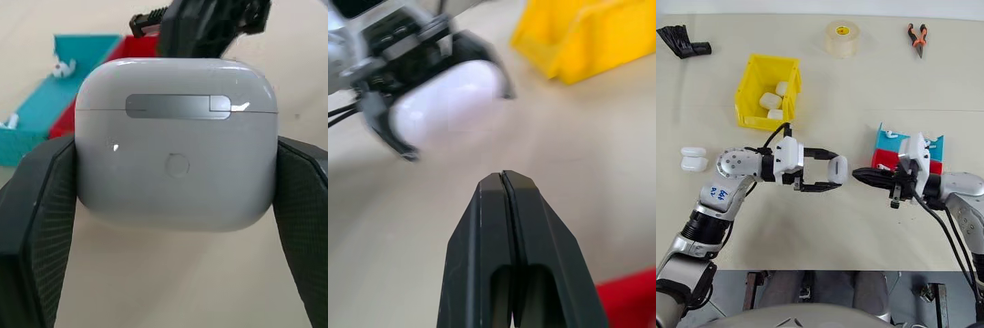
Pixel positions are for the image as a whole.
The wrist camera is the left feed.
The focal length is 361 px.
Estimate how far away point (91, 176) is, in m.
0.09
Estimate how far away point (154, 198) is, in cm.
8.9
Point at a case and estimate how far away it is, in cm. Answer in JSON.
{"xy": [176, 145], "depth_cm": 8.8}
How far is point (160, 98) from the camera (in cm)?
8.9
